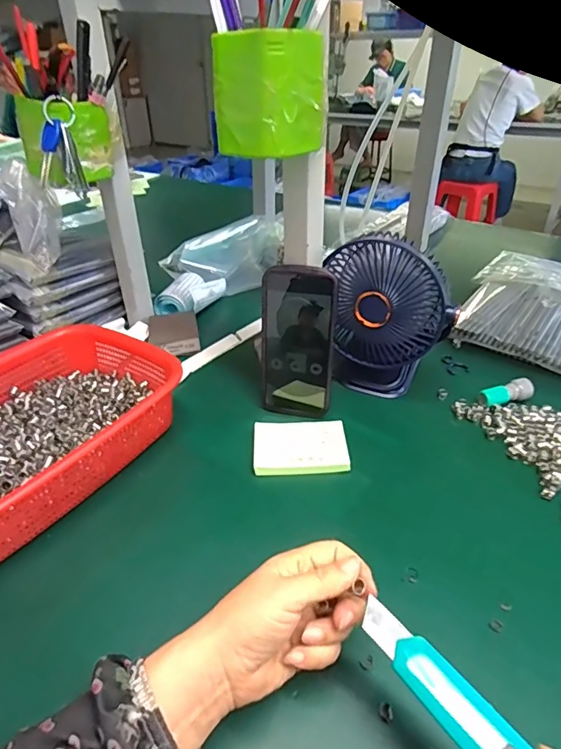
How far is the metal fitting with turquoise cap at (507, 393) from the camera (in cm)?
55.0
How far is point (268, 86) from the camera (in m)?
0.339
